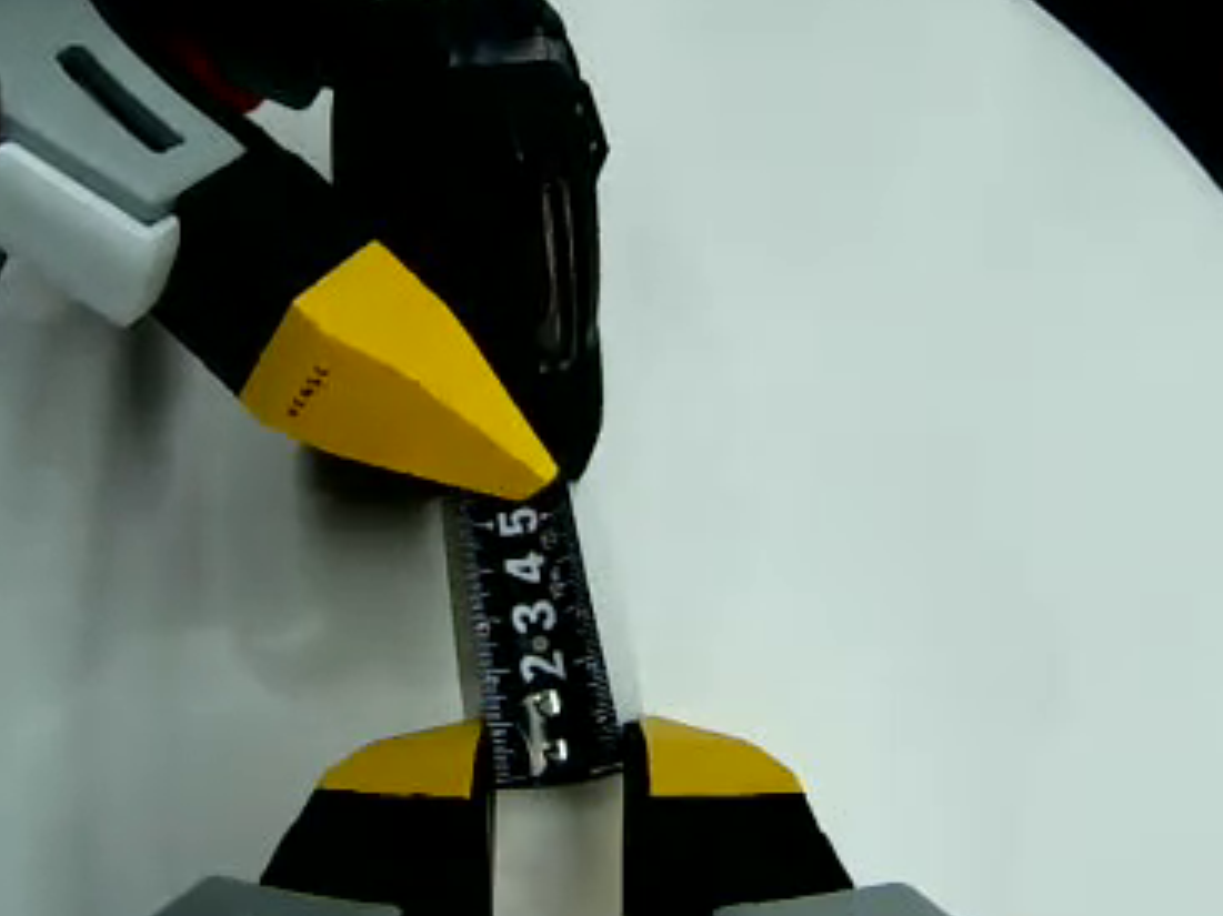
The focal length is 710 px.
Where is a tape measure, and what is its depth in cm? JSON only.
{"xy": [521, 577], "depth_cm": 12.1}
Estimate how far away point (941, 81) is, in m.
0.261
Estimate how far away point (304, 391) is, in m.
0.105
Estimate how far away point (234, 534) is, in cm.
15.0
